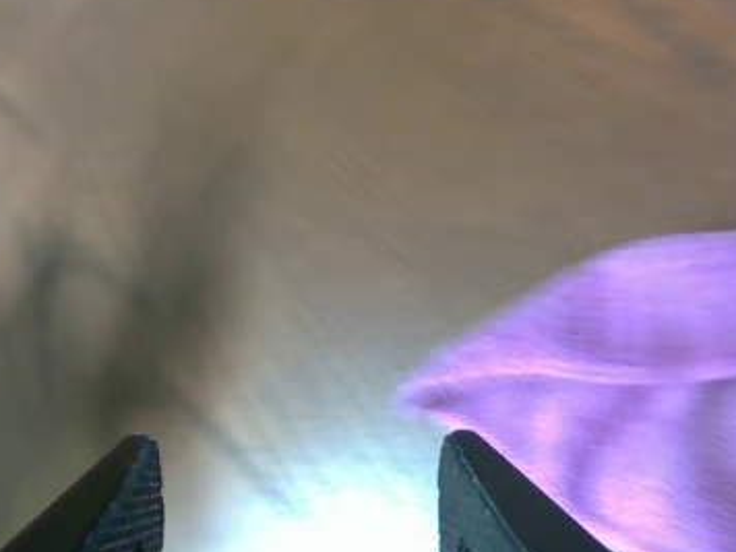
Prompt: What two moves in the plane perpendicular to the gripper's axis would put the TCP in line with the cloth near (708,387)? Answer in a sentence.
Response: Move 0.104m right and 0.032m down.

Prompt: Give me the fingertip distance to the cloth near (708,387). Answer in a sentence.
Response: That's about 0.127m.

